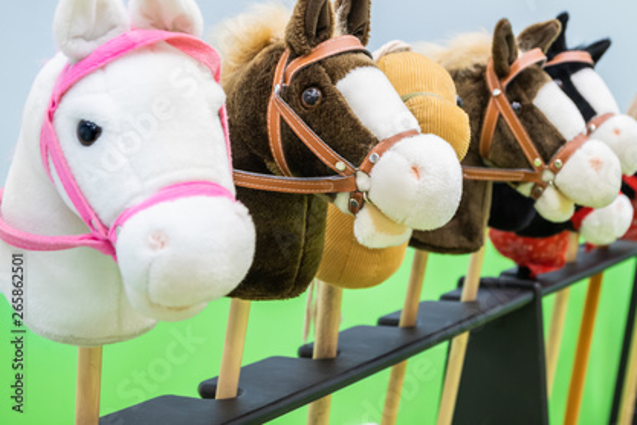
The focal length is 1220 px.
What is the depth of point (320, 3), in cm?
125.2
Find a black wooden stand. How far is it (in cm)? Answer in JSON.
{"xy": [491, 350], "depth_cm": 201.2}
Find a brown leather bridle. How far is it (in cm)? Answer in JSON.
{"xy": [310, 136], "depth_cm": 126.2}
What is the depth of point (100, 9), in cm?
109.2
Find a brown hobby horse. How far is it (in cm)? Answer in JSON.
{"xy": [336, 123], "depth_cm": 125.3}
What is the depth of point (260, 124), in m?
1.298
